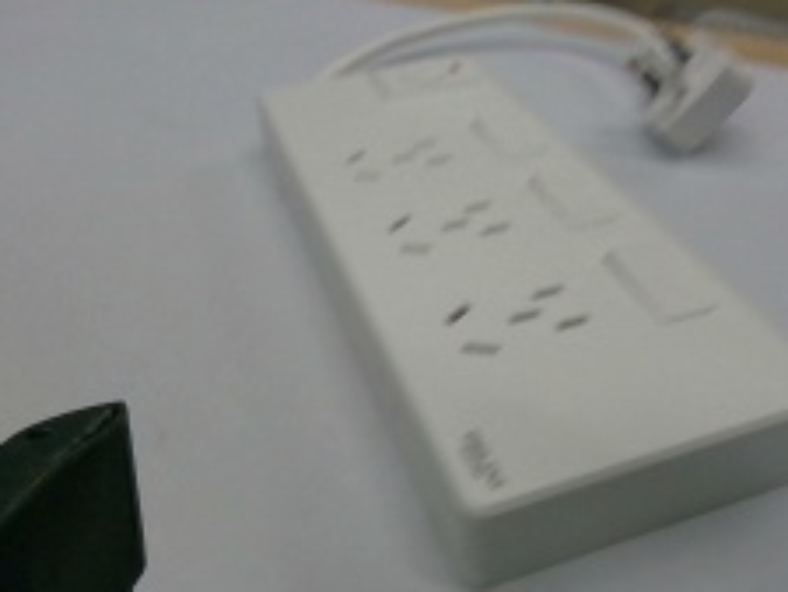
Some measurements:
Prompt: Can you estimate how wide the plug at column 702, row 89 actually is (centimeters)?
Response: approximately 2.5 cm

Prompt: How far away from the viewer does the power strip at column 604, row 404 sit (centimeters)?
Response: approximately 15.6 cm

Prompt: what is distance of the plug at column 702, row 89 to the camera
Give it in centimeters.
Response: approximately 26.7 cm

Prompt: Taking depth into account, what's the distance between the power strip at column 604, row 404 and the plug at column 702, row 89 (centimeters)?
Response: approximately 16.5 cm

